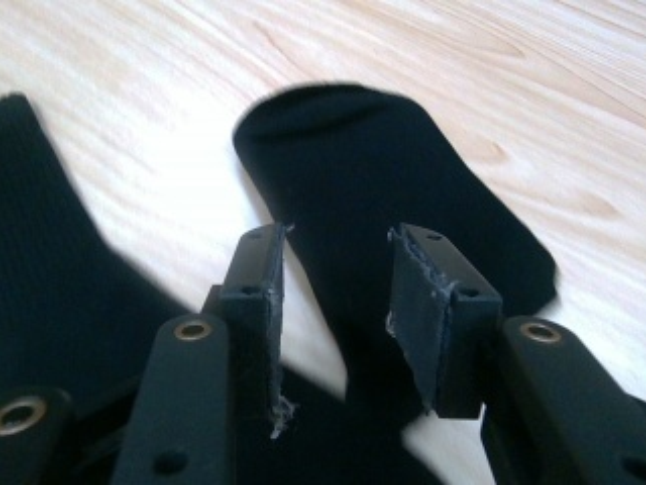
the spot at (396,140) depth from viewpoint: 19.6 cm.
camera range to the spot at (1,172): 17.7 cm.
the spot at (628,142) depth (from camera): 20.8 cm.
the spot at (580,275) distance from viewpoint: 17.8 cm.
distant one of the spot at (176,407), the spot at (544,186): The spot at (544,186).
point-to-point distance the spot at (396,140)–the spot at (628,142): 10.7 cm.
